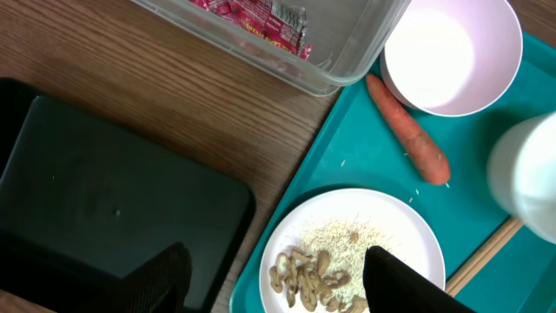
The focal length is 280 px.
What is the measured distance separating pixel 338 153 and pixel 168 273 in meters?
0.237

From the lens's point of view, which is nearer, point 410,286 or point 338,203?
point 410,286

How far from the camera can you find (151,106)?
11.54 inches

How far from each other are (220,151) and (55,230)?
0.193m

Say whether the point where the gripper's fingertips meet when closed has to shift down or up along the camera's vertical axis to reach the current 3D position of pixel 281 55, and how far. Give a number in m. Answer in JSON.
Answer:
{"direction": "up", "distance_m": 0.102}

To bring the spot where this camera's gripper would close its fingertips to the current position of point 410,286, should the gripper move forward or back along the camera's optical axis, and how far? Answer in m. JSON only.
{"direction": "back", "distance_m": 0.030}

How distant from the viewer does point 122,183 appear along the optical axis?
29.1 centimetres

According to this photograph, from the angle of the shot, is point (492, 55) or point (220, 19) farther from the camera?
point (492, 55)

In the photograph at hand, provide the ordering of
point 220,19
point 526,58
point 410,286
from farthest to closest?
point 526,58, point 220,19, point 410,286

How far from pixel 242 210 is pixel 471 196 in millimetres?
241

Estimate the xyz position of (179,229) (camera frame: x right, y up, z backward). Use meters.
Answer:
(-0.104, -0.076, -0.295)

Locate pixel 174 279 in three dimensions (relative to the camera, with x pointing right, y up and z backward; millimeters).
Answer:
(-30, -35, -81)

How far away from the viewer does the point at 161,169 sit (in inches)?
11.46

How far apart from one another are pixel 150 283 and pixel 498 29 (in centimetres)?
32.6

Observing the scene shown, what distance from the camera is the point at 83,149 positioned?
290mm

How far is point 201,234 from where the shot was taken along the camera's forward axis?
295 millimetres

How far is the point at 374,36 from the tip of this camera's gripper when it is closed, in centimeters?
17.8

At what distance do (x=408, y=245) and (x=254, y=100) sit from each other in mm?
219

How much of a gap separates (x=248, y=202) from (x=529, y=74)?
0.320 metres

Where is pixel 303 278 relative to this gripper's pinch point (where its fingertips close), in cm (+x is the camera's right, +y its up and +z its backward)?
(2.6, -8.8, -18.8)

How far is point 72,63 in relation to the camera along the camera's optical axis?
11.42 inches

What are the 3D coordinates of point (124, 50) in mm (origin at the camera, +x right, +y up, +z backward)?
(-159, 110, -290)

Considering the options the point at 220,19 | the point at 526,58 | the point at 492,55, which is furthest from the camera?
the point at 526,58

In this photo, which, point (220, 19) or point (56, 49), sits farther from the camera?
point (56, 49)

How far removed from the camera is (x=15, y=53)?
0.289 m

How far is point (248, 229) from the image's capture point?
298 millimetres

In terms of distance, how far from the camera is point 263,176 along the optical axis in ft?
0.976
